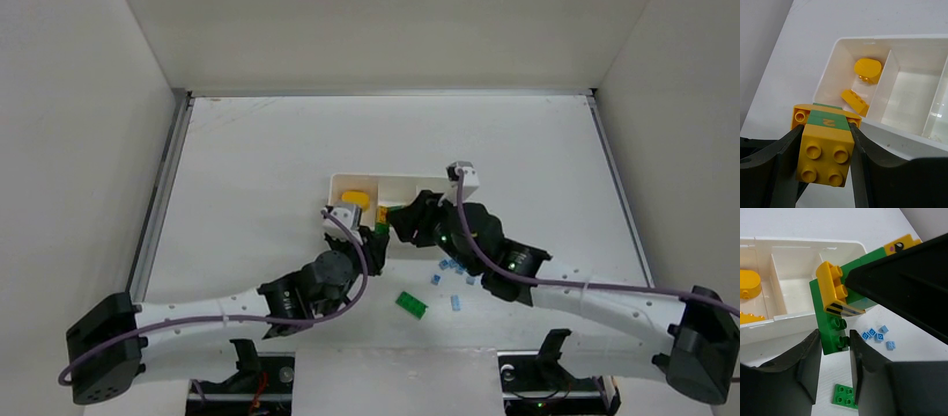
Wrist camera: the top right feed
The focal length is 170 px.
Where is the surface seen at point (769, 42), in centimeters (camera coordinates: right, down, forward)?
(-31.8, -26.3, 70.6)

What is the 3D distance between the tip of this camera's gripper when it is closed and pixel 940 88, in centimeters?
18.9

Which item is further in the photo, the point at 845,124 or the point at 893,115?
the point at 893,115

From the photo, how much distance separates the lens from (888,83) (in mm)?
314

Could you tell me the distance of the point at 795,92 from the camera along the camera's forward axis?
498mm

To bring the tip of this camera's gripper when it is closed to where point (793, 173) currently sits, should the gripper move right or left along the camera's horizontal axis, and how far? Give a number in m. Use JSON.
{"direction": "left", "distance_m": 0.017}

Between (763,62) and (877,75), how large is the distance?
0.559 metres

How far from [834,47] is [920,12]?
19.6 cm

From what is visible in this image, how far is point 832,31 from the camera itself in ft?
1.610

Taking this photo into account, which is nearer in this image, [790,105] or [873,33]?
[873,33]

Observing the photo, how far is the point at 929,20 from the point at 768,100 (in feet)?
1.645

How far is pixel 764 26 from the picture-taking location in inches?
26.73

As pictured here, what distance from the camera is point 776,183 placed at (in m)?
0.077

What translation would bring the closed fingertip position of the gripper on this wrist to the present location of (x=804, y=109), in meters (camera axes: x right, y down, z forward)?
(-0.020, -0.015, 0.005)

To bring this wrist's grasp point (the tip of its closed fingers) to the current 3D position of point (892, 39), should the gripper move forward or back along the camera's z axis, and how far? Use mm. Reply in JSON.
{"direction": "forward", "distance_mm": 122}

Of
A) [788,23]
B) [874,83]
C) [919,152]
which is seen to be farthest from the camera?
[788,23]

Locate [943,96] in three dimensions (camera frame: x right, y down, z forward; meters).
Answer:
(0.162, -0.012, 0.288)

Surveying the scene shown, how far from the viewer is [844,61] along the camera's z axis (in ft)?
1.179

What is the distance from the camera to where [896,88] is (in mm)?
335

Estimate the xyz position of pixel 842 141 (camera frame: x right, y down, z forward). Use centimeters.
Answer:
(-0.1, 2.2, 9.9)

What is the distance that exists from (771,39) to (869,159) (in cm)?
77.6

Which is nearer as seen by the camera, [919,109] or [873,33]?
[919,109]

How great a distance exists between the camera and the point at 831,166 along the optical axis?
0.102 meters

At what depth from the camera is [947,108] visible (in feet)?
0.923

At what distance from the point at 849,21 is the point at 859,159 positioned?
1.493ft

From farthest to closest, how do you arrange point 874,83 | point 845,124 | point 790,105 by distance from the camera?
1. point 790,105
2. point 874,83
3. point 845,124
